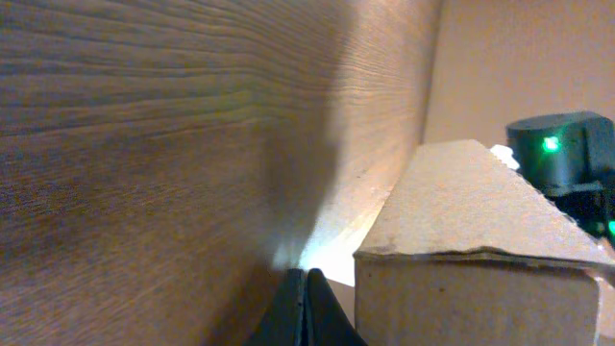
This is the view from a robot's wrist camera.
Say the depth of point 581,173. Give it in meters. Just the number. 0.247
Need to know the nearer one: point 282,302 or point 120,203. point 282,302
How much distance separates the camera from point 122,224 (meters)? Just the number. 0.109
